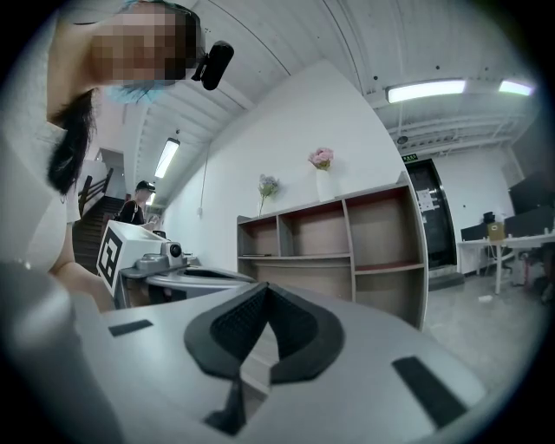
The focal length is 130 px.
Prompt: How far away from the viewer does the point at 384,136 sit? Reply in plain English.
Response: The point at 384,136 lies at roughly 48.1 centimetres from the camera.

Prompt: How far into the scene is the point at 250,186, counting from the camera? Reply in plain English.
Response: The distance from the camera to the point at 250,186 is 101.8 centimetres.

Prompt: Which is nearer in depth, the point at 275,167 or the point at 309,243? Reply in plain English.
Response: Of the two, the point at 275,167 and the point at 309,243, the one nearest the camera is the point at 309,243.

